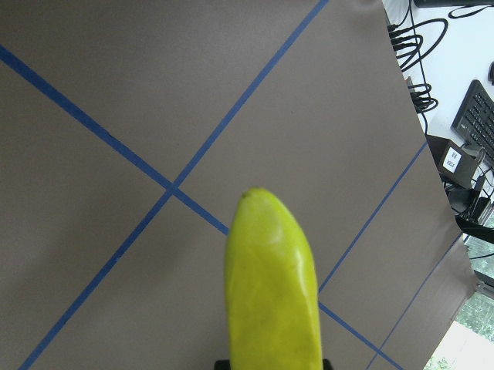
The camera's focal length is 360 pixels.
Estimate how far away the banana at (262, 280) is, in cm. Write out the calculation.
True span ≈ 4.1 cm
Edge pixels: (224, 283), (316, 276)
Span in the image = √((316 − 224)² + (283 − 276)²) = 92 px
Depth = focal length × true span / span in the image = 360 × 4.1 / 92 = 16.0 cm
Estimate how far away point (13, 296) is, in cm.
36.5
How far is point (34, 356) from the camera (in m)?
0.398
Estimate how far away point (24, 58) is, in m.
0.309
